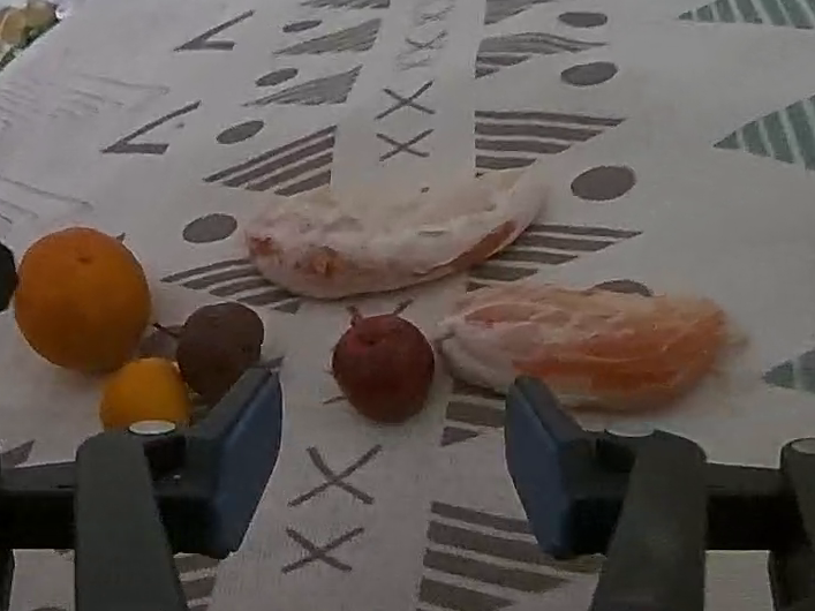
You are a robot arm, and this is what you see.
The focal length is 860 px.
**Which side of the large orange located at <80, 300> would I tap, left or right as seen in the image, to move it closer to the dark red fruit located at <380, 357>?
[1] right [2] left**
2

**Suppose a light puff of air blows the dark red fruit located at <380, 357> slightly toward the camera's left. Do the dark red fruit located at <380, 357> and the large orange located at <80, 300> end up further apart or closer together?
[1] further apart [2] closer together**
2

